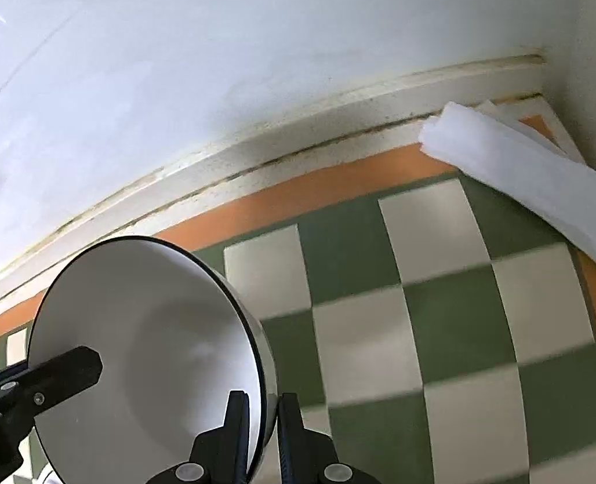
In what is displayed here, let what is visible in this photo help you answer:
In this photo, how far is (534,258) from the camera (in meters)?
0.243

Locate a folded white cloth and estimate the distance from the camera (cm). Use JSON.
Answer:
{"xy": [536, 178], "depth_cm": 24.7}

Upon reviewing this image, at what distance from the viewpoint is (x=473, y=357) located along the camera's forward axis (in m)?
0.234

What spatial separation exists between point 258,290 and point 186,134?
16.6 cm

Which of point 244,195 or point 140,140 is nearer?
point 140,140

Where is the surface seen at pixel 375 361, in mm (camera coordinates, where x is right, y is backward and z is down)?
(61, -258, 89)

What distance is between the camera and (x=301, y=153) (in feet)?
1.180

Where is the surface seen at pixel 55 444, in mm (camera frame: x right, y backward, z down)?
(-109, -114, 87)

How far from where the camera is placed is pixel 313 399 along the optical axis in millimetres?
262

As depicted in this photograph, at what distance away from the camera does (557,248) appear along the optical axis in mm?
239

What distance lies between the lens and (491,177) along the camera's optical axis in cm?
26.7

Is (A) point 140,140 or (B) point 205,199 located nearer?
(A) point 140,140

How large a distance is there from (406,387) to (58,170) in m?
0.391

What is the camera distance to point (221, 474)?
0.066 m

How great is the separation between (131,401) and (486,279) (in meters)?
0.257

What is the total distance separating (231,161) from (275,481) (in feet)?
0.999

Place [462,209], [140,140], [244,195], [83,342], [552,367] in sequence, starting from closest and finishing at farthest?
1. [83,342]
2. [552,367]
3. [462,209]
4. [140,140]
5. [244,195]

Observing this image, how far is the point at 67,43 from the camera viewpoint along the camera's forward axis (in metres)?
0.197
